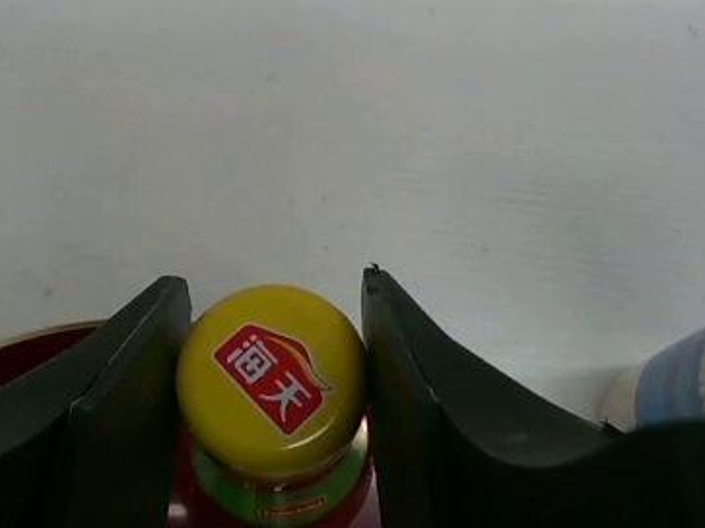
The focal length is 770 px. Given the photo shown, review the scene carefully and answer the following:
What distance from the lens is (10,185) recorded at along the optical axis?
1.129 feet

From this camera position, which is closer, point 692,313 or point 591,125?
point 692,313

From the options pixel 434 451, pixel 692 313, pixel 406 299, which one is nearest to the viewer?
pixel 434 451

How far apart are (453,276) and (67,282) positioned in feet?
0.560

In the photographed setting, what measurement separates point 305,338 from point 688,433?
0.100 m

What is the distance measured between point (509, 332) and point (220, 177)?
5.79 inches

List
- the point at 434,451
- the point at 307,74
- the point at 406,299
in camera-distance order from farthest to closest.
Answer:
the point at 307,74, the point at 406,299, the point at 434,451

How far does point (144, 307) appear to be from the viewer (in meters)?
0.122

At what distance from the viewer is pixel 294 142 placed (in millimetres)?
361

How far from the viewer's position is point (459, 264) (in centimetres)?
34.6

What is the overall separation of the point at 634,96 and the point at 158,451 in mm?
336

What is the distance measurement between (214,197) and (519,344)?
15.0 cm

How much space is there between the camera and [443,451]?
72 millimetres

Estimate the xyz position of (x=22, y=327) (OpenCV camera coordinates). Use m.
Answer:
(-0.142, 0.027, 0.323)

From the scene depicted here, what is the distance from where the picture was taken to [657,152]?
372 millimetres

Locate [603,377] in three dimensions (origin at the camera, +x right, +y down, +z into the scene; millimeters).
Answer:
(105, 47, 334)

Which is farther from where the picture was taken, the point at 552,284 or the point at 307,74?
the point at 307,74

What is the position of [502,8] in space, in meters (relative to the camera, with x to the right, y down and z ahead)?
(0.078, -0.133, 0.394)

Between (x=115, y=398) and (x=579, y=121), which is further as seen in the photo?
(x=579, y=121)

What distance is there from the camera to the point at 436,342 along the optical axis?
0.351ft

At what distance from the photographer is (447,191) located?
35.7cm

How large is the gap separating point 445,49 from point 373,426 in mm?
289

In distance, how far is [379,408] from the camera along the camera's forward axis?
11.6 cm
